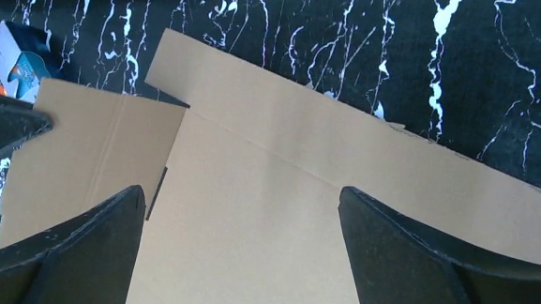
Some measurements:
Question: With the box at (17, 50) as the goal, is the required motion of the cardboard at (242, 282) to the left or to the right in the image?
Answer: Left

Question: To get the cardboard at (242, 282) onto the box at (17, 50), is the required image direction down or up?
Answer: Up

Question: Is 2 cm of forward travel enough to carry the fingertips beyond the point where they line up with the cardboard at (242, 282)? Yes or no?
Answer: No

